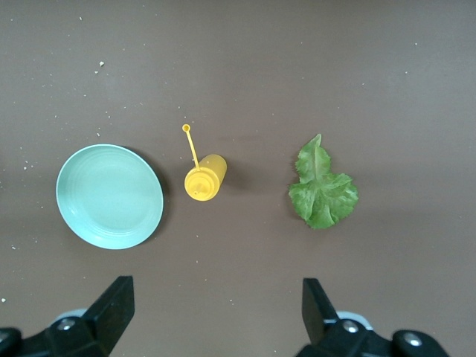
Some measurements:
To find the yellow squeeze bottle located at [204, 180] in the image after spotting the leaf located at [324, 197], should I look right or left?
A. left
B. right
A
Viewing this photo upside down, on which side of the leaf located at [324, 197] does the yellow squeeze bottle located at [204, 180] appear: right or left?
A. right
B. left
A
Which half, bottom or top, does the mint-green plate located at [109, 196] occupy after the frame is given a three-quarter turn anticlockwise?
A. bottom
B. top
B
